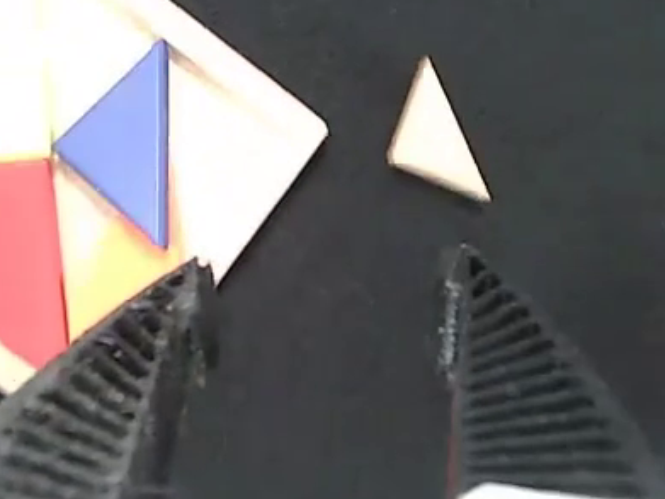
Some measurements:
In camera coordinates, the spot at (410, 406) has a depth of 26.4 cm.
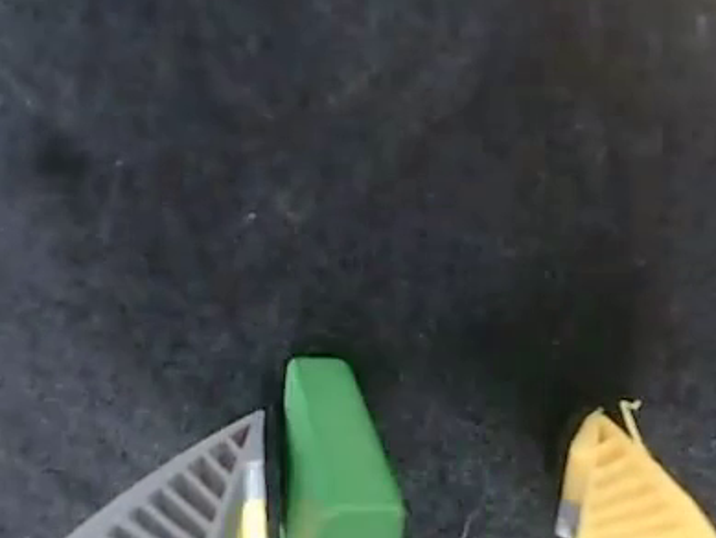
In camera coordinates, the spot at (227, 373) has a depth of 11.0 cm.
